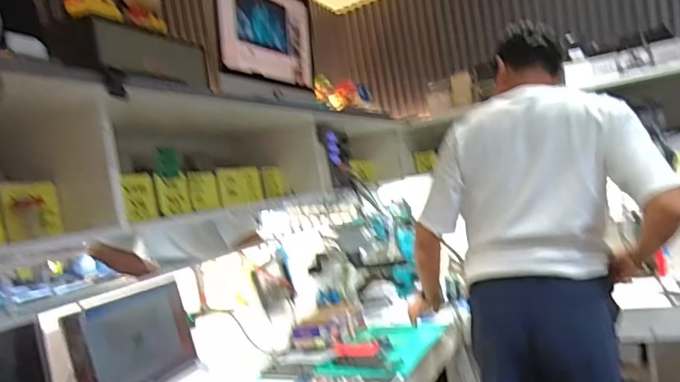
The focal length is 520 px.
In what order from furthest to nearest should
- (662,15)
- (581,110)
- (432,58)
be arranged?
1. (432,58)
2. (662,15)
3. (581,110)

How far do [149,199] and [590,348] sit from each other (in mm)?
1043

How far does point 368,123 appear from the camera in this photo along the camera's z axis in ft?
6.449

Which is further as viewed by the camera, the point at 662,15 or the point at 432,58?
the point at 432,58

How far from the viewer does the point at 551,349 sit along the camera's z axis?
1.197 meters

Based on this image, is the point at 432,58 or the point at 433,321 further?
the point at 432,58

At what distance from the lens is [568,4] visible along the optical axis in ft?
6.893

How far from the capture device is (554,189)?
1.165 m

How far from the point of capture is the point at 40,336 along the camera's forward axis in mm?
949

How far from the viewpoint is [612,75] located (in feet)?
5.718

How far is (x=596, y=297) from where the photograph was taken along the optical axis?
1165 mm

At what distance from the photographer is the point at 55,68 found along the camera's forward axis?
775 millimetres

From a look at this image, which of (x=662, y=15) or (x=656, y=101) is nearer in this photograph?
(x=656, y=101)

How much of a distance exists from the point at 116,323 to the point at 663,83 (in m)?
1.728

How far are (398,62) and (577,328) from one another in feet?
5.037

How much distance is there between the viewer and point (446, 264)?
2.064m

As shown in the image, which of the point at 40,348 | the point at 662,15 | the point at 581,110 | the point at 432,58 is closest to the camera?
the point at 40,348

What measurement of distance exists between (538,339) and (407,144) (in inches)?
42.06

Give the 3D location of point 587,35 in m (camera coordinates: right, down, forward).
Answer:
(0.999, -0.620, 2.073)

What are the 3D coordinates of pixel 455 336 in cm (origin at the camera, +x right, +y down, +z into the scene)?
(42.3, 53.5, 182.4)

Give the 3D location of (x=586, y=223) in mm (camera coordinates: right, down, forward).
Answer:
(555, 74, 1129)

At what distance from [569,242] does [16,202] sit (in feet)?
3.518

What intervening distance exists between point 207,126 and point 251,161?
7.58 inches
